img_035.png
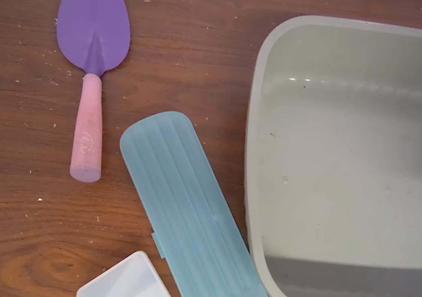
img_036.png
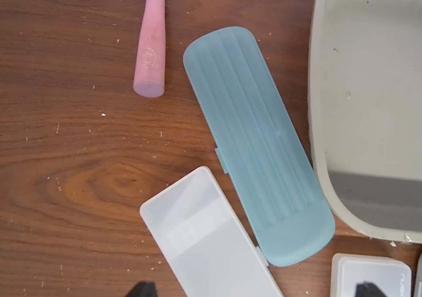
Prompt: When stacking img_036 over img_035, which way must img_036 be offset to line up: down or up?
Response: Down

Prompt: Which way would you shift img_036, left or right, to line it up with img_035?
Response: Left

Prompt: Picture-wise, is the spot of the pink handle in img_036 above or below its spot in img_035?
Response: Above

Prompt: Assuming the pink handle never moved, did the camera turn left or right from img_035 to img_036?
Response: Left

